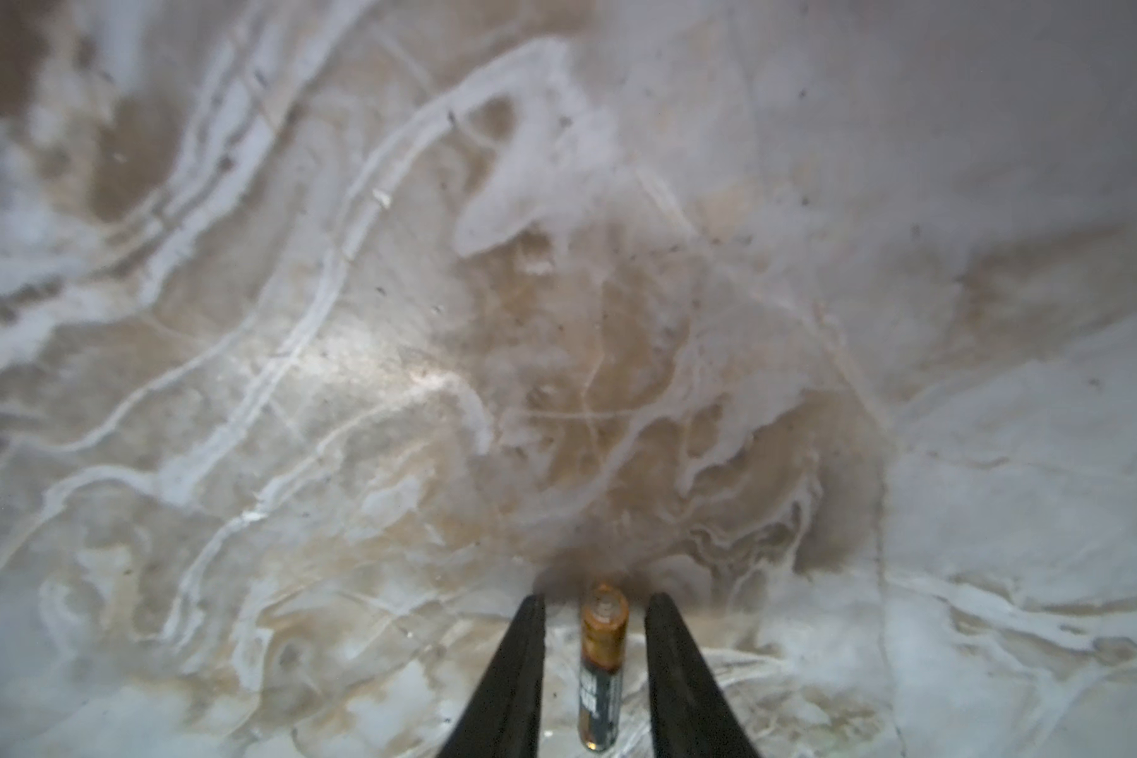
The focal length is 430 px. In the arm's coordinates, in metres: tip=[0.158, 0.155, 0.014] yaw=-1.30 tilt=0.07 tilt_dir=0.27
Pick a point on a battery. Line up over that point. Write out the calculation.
Battery: at (604, 609)
Going straight down, the gripper lands at: (592, 617)
Gap right in the picture ~ 0.003 m
Gap up in the picture ~ 0.001 m
Picture right, in the arm's axes = (cos(yaw), sin(yaw)) = (cos(-1.30), sin(-1.30)) = (0.267, -0.964)
Picture up, in the arm's axes = (-sin(yaw), cos(yaw)) = (0.964, 0.267)
Move = gap right * picture right + gap up * picture up = 0.003 * (0.267, -0.964) + 0.001 * (0.964, 0.267) = (0.002, -0.003) m
Goal = tip + move = (0.158, 0.155) + (0.002, -0.003) = (0.160, 0.152) m
Distance to move = sqrt(0.002**2 + (-0.003)**2) = 0.004 m
Lined up to begin with (within 0.02 m)? 0.004 < 0.02, so yes
